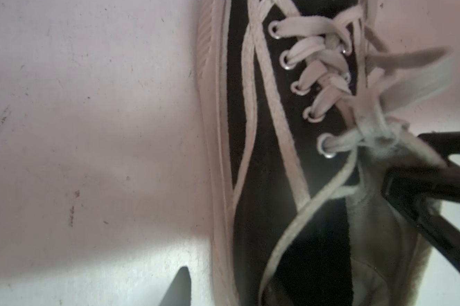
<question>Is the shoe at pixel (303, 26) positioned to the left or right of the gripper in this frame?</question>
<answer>right</answer>
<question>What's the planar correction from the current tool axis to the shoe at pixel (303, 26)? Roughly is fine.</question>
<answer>right: 4 cm, then up: 9 cm</answer>
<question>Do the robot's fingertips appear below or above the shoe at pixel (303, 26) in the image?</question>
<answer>below</answer>
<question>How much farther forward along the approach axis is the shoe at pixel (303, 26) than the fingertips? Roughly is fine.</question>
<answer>approximately 6 cm</answer>
